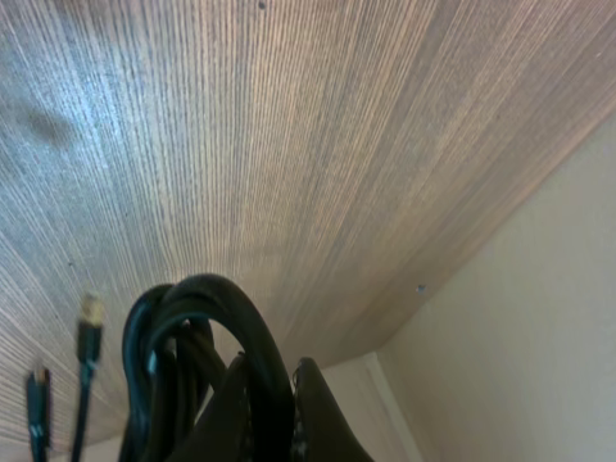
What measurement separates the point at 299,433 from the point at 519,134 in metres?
0.34

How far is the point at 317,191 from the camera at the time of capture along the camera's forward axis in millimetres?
304

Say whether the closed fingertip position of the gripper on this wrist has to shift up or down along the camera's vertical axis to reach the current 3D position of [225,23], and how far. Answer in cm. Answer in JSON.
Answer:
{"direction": "up", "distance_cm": 12.0}

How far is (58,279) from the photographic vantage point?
27.1 cm

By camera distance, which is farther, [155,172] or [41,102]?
[155,172]

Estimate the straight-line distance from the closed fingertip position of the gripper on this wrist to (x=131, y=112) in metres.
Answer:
0.15

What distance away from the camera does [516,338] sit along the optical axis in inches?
21.24

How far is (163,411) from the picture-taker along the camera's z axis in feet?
0.37

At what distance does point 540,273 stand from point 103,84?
0.48 metres

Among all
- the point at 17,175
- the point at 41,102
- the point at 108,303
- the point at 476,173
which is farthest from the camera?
the point at 476,173

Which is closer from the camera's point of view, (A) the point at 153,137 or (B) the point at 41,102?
(B) the point at 41,102

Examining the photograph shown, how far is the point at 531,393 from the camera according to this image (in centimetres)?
53.8

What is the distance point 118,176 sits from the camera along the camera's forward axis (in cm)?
21.7

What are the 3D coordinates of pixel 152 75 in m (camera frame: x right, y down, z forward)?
(-0.068, -0.068, 0.176)

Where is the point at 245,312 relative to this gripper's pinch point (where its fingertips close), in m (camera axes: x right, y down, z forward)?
(-0.006, -0.015, 0.000)

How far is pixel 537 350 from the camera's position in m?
0.52

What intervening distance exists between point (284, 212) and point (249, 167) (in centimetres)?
6.4

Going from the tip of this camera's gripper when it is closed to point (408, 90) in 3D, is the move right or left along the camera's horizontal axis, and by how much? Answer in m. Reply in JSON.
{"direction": "right", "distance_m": 0.067}

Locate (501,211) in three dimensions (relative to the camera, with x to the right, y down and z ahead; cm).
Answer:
(21.0, -2.2, 47.2)

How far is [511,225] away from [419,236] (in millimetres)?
133

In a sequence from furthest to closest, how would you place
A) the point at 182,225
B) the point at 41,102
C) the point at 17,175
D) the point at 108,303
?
the point at 108,303
the point at 182,225
the point at 17,175
the point at 41,102

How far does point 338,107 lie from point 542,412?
0.49 metres

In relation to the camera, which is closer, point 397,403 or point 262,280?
point 262,280

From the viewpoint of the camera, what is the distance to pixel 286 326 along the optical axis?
541 mm

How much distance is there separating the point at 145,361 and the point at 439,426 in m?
0.76

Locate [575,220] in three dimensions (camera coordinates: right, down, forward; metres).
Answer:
(0.262, -0.011, 0.429)

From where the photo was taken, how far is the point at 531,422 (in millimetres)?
550
